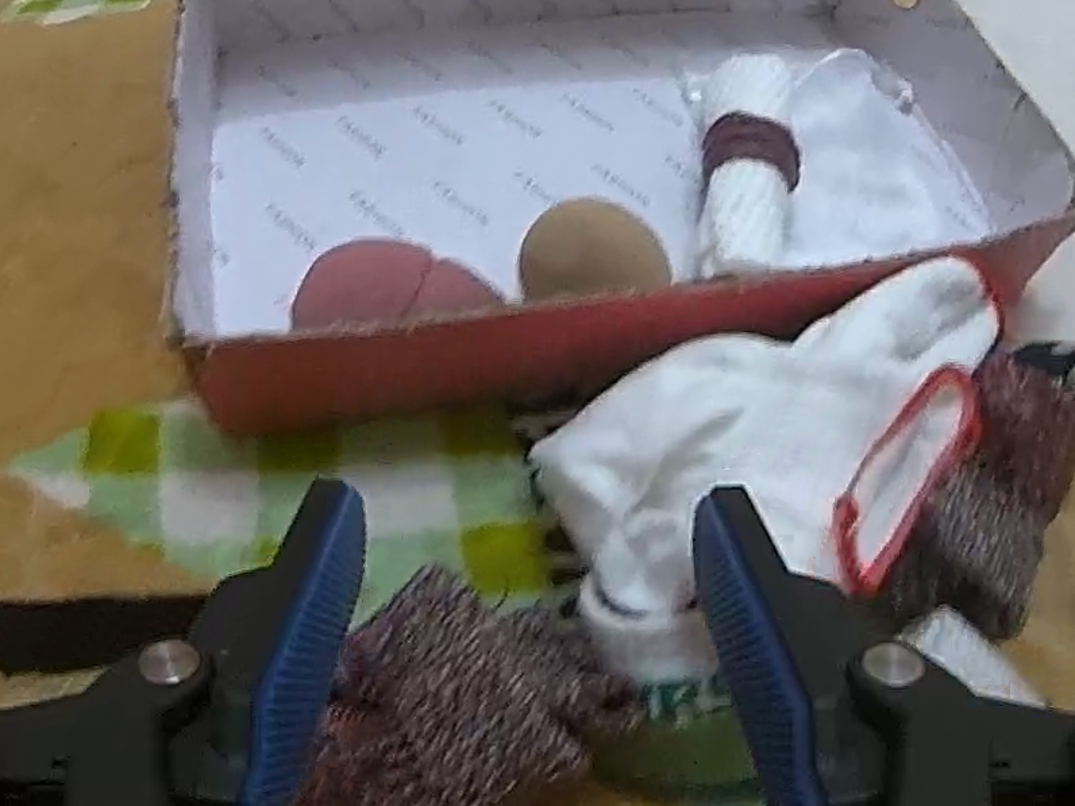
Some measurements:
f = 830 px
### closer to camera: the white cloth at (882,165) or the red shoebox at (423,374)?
The nearer one is the red shoebox.

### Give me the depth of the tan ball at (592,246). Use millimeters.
Around 203 mm.

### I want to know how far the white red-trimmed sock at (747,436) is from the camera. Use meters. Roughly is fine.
Depth: 0.16 m.

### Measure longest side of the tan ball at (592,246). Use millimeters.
I make the tan ball at (592,246) about 37 mm.

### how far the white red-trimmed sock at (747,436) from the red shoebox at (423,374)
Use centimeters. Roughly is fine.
About 8 cm apart.

